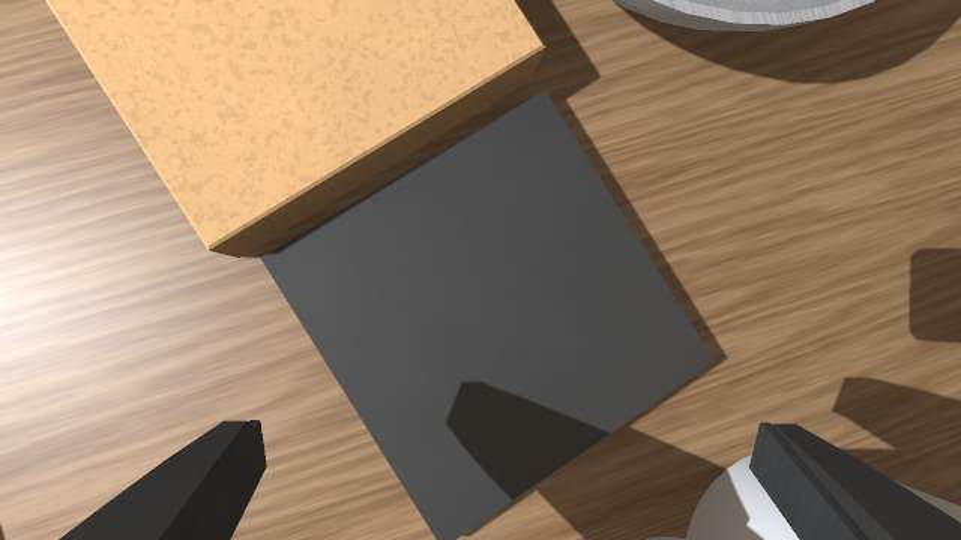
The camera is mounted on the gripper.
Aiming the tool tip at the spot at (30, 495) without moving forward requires 13 cm left and 4 cm down.
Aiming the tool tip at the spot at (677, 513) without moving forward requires 6 cm right and 6 cm down.
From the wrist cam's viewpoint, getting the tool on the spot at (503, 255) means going up.
